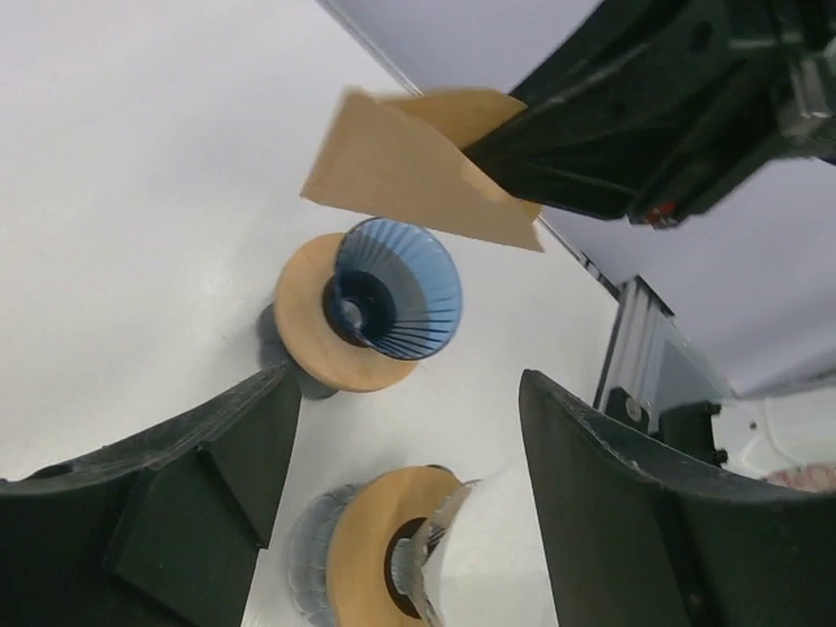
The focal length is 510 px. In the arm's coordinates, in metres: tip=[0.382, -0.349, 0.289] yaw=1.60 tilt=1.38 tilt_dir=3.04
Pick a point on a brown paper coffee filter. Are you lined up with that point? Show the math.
Brown paper coffee filter: pixel (384, 163)
Spot straight below the gripper: (205, 482)
Error right in the image ≈ -0.018 m (measured in the arm's xy plane; from this camera angle, the point appears right of the landing spot)
Error up in the image ≈ 0.061 m
Image right, in the arm's axes = (cos(yaw), sin(yaw)) = (cos(1.60), sin(1.60)) = (-0.029, 1.000)
Image up, in the arm's axes = (-sin(yaw), cos(yaw)) = (-1.000, -0.029)
Move = error right × image right + error up × image up = -0.018 × (-0.029, 1.000) + 0.061 × (-1.000, -0.029) = (-0.060, -0.020) m
New position = tip + move = (0.382, -0.349) + (-0.060, -0.020) = (0.322, -0.369) m
Length of the move = √((-0.060)² + (-0.020)²) = 0.063 m
Lined up (within 0.02 m)? 0.063 ≥ 0.02, so no
